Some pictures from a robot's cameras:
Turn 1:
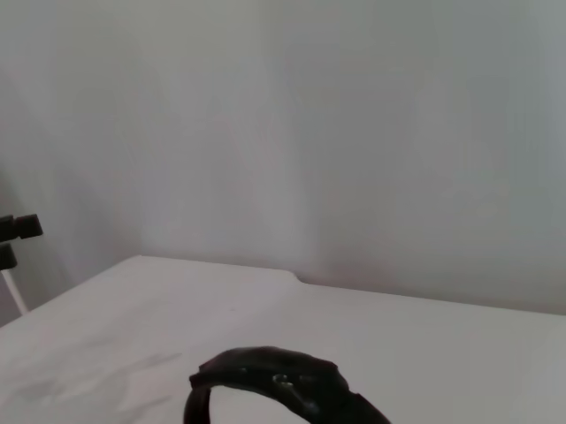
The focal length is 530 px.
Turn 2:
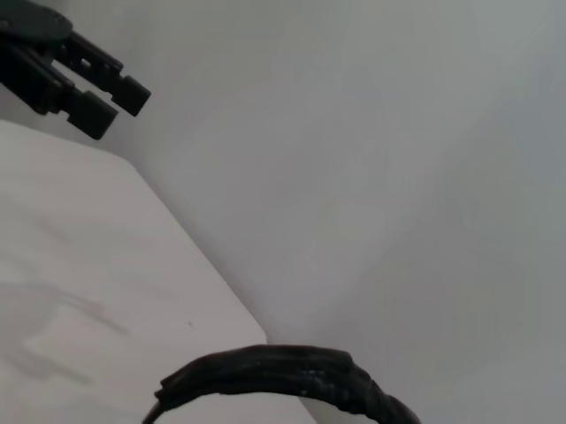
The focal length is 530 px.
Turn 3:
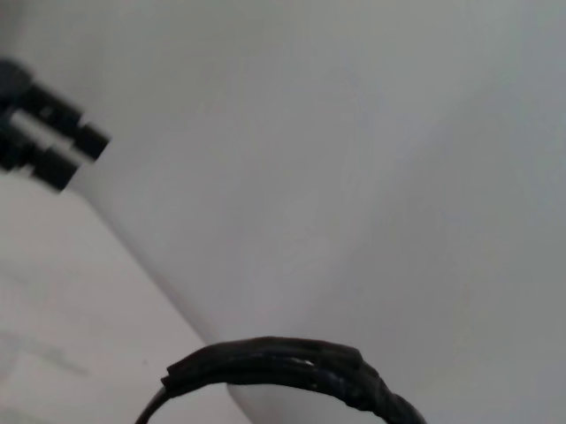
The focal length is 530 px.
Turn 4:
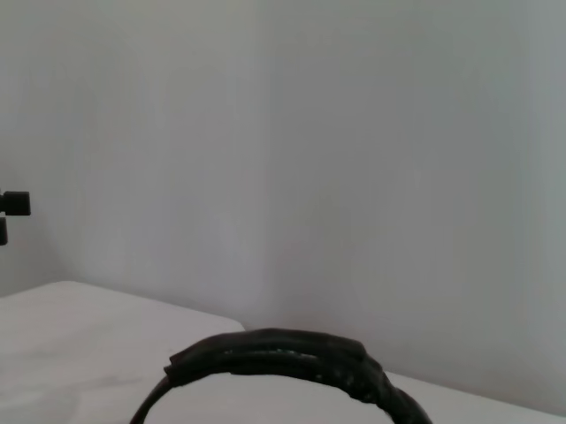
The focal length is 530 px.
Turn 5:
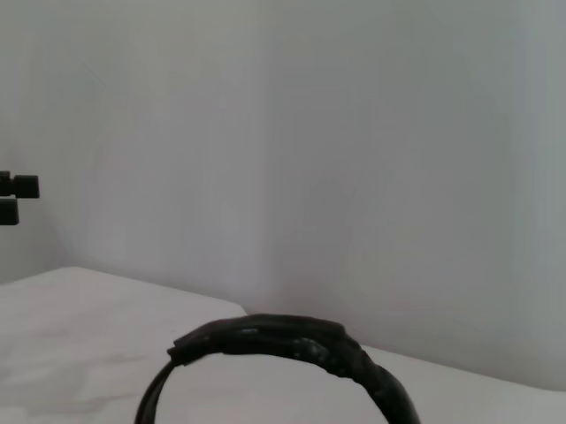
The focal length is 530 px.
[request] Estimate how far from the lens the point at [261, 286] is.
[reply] It's roughly 62.9 centimeters from the lens.
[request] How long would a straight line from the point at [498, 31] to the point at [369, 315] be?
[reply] It's about 28.5 centimeters.
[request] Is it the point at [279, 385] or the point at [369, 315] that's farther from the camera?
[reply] The point at [369, 315] is deeper.
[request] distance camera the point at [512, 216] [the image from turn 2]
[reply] Its depth is about 42.0 centimeters.
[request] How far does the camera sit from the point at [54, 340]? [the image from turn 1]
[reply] About 67.2 centimeters from the camera.
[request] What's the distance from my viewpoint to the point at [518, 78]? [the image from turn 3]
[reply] 44.2 centimeters, roughly.
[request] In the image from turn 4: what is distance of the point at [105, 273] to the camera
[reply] The point at [105, 273] sits about 78.9 centimeters away.
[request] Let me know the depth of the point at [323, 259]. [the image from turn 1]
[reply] About 62.8 centimeters.
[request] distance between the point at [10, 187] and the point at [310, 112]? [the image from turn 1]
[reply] About 86.5 centimeters apart.
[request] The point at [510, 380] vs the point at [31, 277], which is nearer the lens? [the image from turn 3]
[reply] The nearer one is the point at [510, 380].
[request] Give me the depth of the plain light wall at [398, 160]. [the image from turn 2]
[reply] 49.4 centimeters or so.
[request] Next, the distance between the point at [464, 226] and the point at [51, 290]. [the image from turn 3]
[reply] Just about 37.3 centimeters.
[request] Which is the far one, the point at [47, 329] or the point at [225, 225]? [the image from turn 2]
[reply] That's the point at [225, 225].
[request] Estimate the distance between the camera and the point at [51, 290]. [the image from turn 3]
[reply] Its depth is about 49.9 centimeters.
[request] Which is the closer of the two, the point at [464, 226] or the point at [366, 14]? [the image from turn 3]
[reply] Should be the point at [464, 226].
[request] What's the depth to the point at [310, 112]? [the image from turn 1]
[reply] Around 55.2 centimeters.
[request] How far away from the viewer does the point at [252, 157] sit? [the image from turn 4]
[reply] 57.9 centimeters, roughly.
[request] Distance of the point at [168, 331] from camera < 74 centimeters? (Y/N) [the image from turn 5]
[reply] Y.
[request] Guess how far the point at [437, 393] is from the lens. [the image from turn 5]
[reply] That's 41.9 centimeters.
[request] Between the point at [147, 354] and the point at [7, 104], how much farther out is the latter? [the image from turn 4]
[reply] Estimated 31.8 centimeters.
